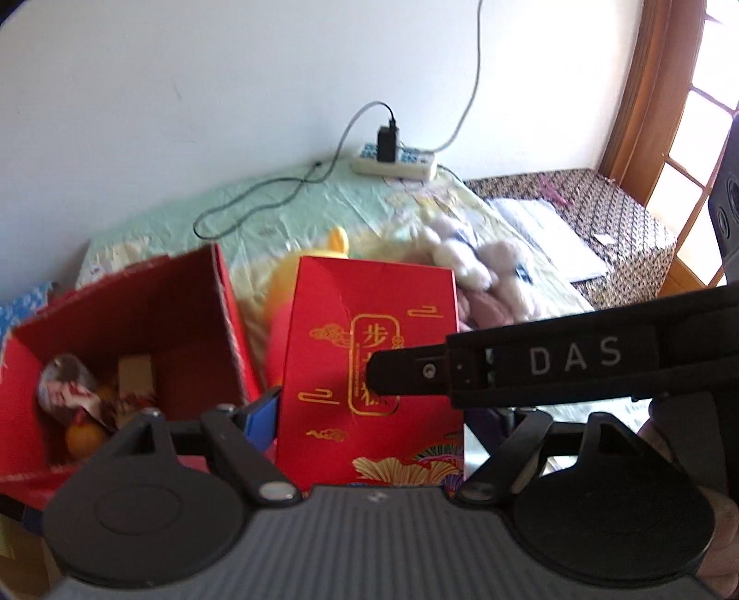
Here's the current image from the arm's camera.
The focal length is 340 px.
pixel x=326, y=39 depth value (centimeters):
50
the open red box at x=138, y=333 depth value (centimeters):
33
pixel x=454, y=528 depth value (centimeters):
5
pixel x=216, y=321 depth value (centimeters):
38
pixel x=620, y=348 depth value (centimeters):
6
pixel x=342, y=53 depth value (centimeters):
54
